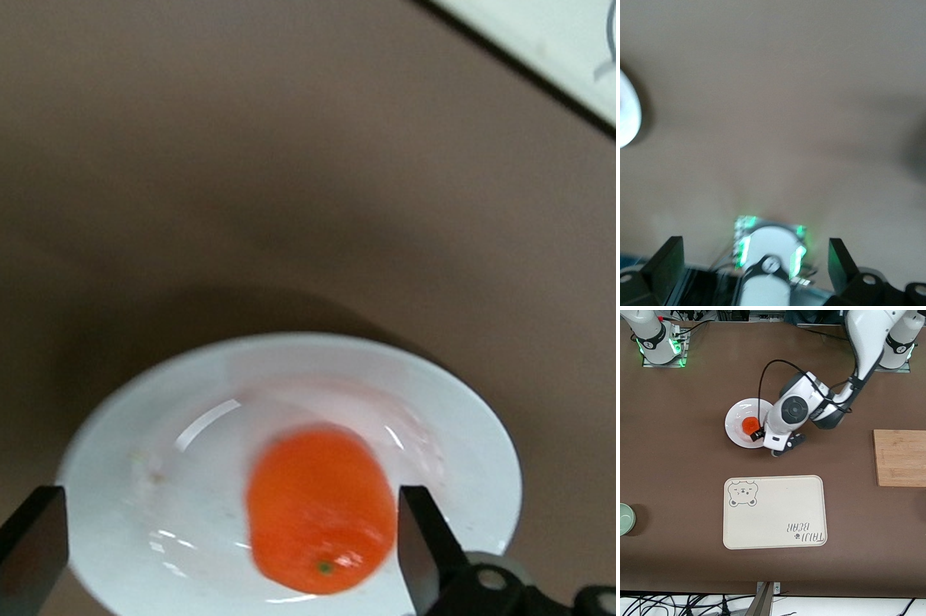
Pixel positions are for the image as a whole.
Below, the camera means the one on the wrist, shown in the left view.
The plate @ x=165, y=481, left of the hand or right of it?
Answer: For the plate @ x=165, y=481, it's left.
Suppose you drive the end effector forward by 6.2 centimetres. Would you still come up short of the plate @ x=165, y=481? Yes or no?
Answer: Yes
